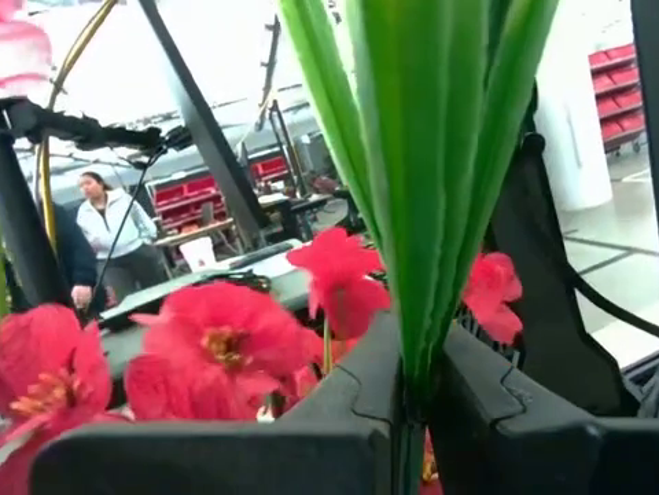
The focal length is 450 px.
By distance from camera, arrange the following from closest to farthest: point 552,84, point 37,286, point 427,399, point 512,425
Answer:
point 512,425 → point 427,399 → point 37,286 → point 552,84

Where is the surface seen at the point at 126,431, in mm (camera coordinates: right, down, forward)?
(-16, 14, 36)

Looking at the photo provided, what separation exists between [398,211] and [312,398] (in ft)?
0.100

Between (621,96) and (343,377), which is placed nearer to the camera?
(343,377)

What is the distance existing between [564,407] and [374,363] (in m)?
0.030

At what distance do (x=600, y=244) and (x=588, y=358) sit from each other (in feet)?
11.304

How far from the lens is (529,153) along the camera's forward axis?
217 millimetres

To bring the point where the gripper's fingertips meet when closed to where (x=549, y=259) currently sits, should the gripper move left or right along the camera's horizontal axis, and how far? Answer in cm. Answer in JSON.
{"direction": "right", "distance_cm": 9.7}

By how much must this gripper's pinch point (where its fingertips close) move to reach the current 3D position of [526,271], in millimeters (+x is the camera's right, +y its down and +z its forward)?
(85, -7, 122)

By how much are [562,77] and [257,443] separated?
14.639 feet

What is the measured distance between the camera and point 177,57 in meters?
0.624

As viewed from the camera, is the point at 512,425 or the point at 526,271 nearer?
the point at 512,425

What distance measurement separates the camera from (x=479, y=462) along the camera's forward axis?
0.059 meters

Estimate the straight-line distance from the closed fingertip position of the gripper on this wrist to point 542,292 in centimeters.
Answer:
15.4

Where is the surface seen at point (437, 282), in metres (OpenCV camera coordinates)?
(0.018, 0.006, 0.073)

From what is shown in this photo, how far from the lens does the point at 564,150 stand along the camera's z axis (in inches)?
150.47

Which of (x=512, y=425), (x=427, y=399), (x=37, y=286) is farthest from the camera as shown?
(x=37, y=286)

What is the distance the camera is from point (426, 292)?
2.88 inches

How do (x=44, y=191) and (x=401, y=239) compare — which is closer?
(x=401, y=239)

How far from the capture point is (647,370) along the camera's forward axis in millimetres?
430

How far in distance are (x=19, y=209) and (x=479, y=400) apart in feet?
2.443

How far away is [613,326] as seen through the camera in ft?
1.810

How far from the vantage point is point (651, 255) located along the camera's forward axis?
2.684 m

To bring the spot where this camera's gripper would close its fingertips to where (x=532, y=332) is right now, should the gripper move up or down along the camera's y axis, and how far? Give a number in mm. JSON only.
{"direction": "down", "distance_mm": 26}

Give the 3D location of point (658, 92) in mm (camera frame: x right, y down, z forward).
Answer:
(1909, -900, 2396)

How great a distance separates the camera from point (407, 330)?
0.078 m
